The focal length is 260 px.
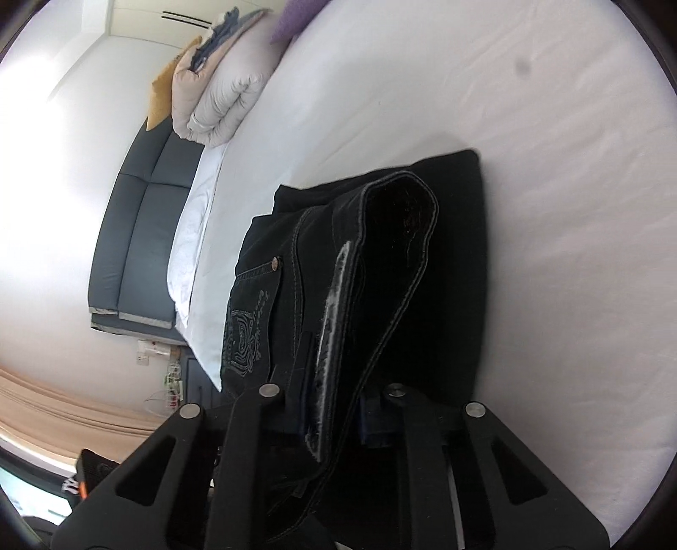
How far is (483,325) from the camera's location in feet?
0.33

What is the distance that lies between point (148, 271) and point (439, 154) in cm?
166.5

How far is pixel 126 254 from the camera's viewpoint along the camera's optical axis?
1247mm

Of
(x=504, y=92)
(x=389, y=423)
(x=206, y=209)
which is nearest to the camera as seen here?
(x=389, y=423)

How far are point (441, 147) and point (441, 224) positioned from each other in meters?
0.06

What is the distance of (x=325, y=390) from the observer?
0.08m

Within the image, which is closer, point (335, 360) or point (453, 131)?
point (335, 360)

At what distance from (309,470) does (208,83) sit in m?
1.20

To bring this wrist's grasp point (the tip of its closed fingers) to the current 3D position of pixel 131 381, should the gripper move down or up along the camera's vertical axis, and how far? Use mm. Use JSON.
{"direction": "down", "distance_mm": 747}

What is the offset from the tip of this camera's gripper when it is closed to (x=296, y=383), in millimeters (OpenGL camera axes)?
(-14, 0, 47)

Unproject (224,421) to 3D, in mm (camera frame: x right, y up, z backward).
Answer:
(-36, -47, -69)

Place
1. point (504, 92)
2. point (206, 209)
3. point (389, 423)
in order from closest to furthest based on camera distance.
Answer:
point (389, 423), point (504, 92), point (206, 209)

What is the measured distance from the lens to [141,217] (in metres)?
1.31

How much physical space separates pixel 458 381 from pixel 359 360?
5.0 centimetres

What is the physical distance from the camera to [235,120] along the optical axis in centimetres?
95.5

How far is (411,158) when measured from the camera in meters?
0.16

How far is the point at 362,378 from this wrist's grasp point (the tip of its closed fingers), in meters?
0.04

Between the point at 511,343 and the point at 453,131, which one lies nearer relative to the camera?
the point at 511,343

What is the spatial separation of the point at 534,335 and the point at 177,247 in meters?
1.45

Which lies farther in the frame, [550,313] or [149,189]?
[149,189]

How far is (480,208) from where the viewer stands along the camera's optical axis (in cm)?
10.8

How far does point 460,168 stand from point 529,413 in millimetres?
123

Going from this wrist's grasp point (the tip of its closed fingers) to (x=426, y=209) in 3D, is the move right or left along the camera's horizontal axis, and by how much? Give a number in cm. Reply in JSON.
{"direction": "right", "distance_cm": 4.1}

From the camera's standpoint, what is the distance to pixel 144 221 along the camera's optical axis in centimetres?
132.5

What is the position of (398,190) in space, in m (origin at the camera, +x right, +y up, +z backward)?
(0.029, 0.039, -0.113)

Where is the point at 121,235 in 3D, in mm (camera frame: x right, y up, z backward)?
(-1364, 255, -1244)

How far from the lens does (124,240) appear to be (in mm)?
1249
